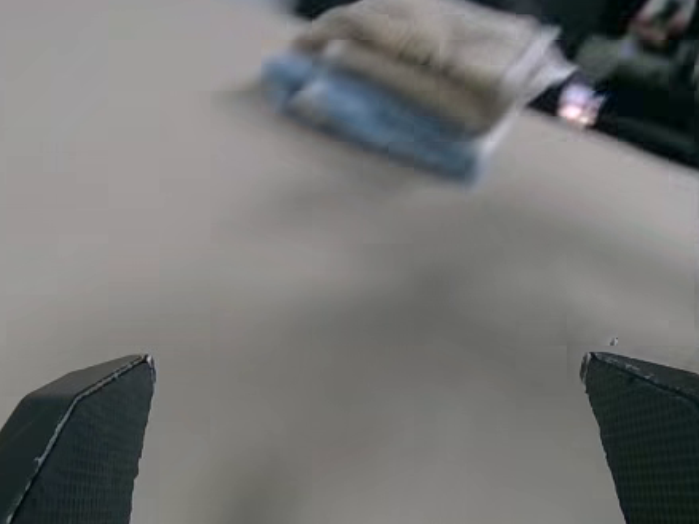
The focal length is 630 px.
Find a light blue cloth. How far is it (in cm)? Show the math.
Position in the image: (331, 101)
Opposite edges: (262, 69), (479, 163)
Apparent size = sqrt((479 - 262)^2 + (163 - 69)^2) = 236 px
True size: about 16.3 cm
Depth = focal length * true size / apparent size = 630 * 16.3 / 236 = 43.5 cm
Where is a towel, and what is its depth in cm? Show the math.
Position in the image: (491, 50)
Opposite edges: (334, 9), (541, 63)
Apparent size = sqrt((541 - 334)^2 + (63 - 9)^2) = 214 px
True size: about 14.2 cm
Depth = focal length * true size / apparent size = 630 * 14.2 / 214 = 41.8 cm
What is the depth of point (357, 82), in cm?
41.1
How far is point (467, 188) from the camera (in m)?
0.399
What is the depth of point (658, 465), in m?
0.080
